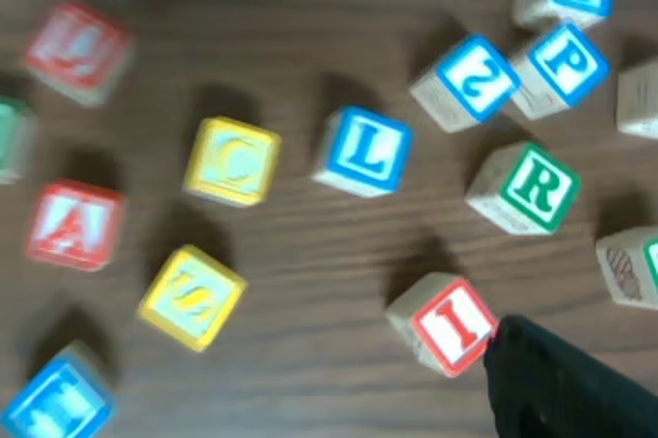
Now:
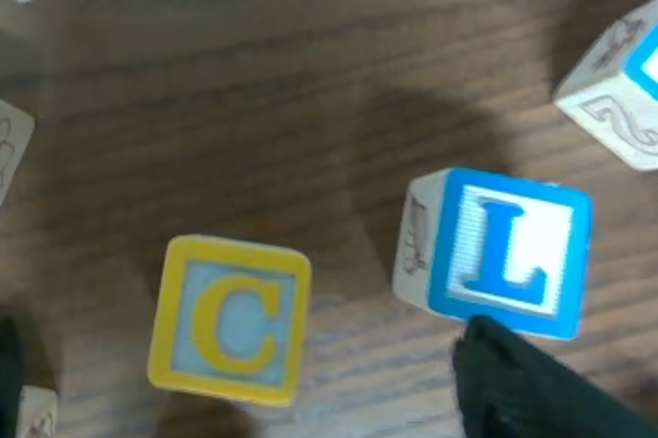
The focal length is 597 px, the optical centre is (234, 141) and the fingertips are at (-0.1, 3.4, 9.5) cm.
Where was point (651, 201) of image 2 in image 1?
[451, 149]
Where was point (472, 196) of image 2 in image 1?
[356, 122]
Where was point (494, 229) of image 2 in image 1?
[364, 139]
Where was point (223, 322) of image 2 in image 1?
[229, 161]
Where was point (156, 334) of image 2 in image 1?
[194, 162]
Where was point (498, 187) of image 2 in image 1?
[368, 117]
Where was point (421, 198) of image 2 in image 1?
[331, 124]
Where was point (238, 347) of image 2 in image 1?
[235, 174]
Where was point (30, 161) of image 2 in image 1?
[124, 76]
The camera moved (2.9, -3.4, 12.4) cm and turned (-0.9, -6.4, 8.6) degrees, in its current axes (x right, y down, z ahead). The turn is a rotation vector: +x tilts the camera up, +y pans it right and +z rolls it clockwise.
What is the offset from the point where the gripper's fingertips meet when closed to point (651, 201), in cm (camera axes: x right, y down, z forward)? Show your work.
In image 1: (451, 149)
Lens distortion: small
Corrected for the turn = (451, 149) rotated by (0.9, 6.4, -8.6) degrees = (528, 101)
Shift in x = 528 − 651 = -123 px
Pixels from centre = 528 − 234 = 294 px
Depth = (focal length × move right − pixels from centre × move ahead) ÷ shift = (597 × 2.9 − 294 × 12.4) ÷ (-123) = (1731.3 − 3645.6) ÷ (-123) = -1914.3 ÷ (-123) = 15.6 cm
Right of the camera ≈ 11.1 cm
Down from the camera ≈ 1.6 cm
From the fingertips = (right, down, depth) − fingertips = (11.1, 1.6, 15.6) − (-0.1, 3.4, 9.5) = (11.2, -1.8, 6.1) cm
Is that point where the fingertips would close? no
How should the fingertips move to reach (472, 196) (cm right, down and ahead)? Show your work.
In image 1: (356, 122)
Lens distortion: small
Corrected for the turn = (356, 122) rotated by (0.9, 6.4, -8.6) degrees = (422, 88)
Shift in y = 88 − 196 = -108 px
Pixels from centre = 88 − 141 = -53 px
Depth = (focal length × move down − pixels from centre × move ahead) ÷ shift = (597 × (-3.4) − (-53) × 12.4) ÷ (-108) = (-2029.8 − (-657.2)) ÷ (-108) = -1372.6 ÷ (-108) = 12.7 cm
Right of the camera = (x − centre x) × depth ÷ focal length = (472 − 234) × 12.7 ÷ 597 = 5.1 cm
Down from the camera = (y − centre y) × depth ÷ focal length = (196 − 141) × 12.7 ÷ 597 = 1.2 cm
From the fingertips = (right, down, depth) − fingertips = (5.1, 1.2, 12.7) − (-0.1, 3.4, 9.5) = (5.2, -2.2, 3.2) cm
Is that point where the fingertips would close? no
